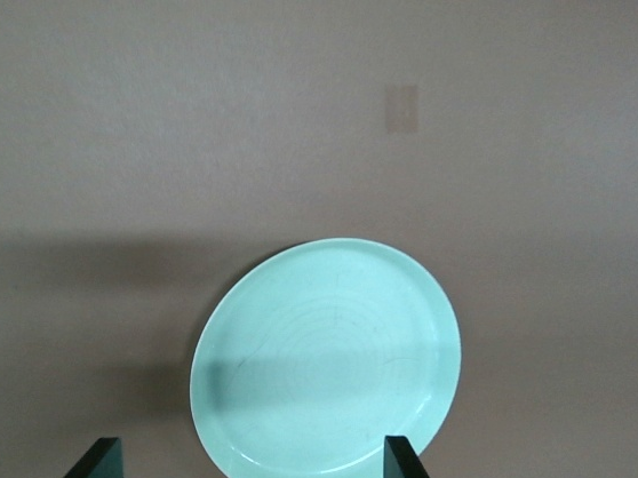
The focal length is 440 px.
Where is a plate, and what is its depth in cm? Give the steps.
Pixel: (327, 353)
Opposite edges: (214, 460), (434, 280)
Span in pixels = sqrt((434 - 214)**2 + (460 - 280)**2) = 284 px
Real span ~ 18.6 cm
Depth = focal length * real span / span in pixels = 440 * 18.6 / 284 = 28.8 cm
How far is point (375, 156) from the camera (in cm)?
28.0
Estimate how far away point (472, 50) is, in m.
0.280
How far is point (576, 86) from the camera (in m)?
0.304
